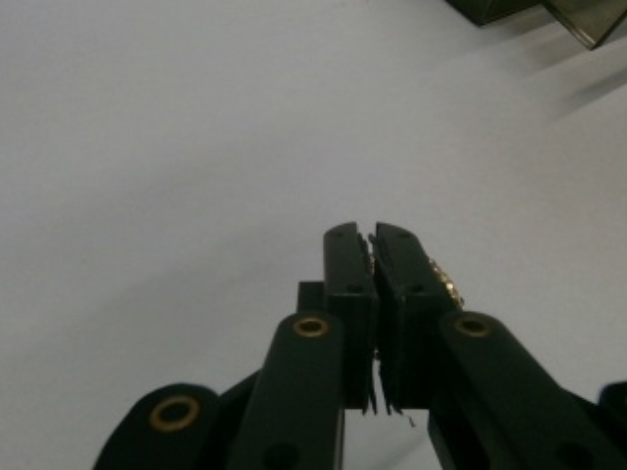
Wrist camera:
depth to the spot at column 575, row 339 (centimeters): 17.4
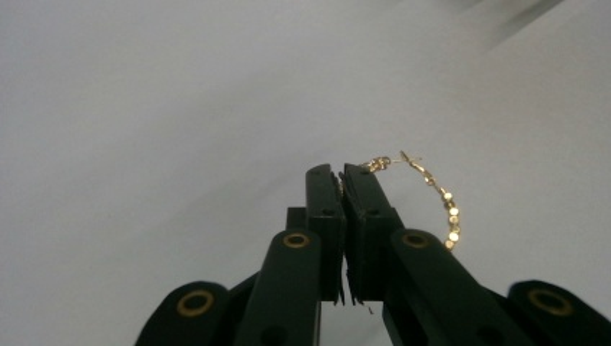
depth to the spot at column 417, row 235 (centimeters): 7.4
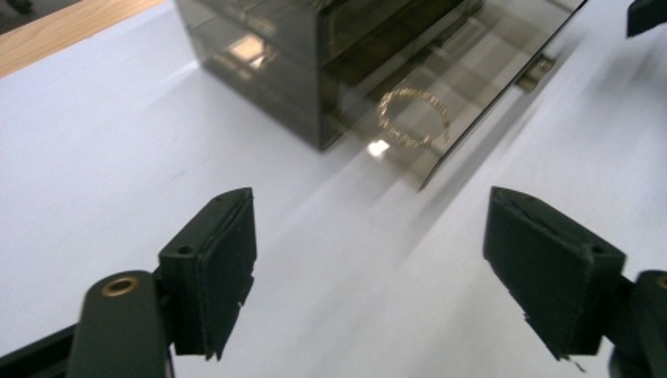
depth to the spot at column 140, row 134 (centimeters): 23.9
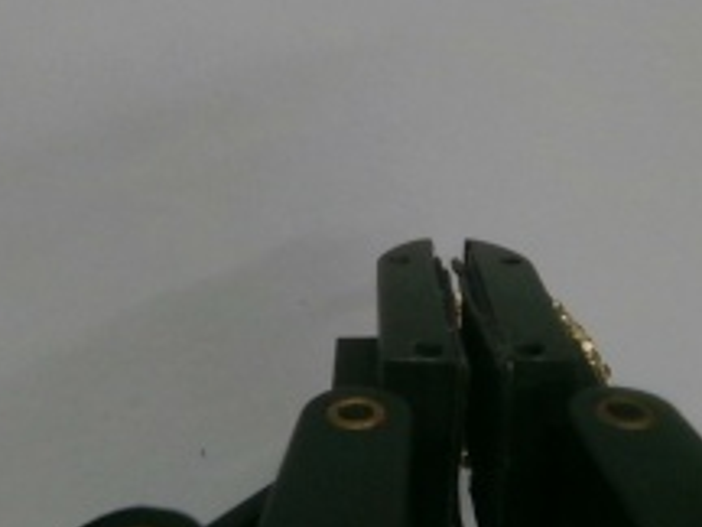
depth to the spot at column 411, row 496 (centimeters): 6.8
